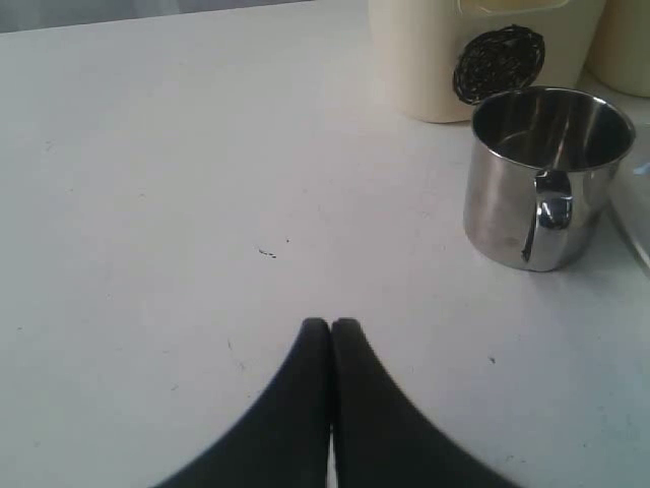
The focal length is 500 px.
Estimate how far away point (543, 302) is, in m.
0.29
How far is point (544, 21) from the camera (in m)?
0.36
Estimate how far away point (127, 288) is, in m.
0.32
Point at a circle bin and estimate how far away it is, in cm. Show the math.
Position in the image: (462, 56)
Edges: (378, 61), (583, 61)
Size in pixels = 583 - 378 = 205 px
True size ≈ 16.1 cm
Distance = focal length × true size / size in pixels = 500 × 16.1 / 205 = 39.3 cm
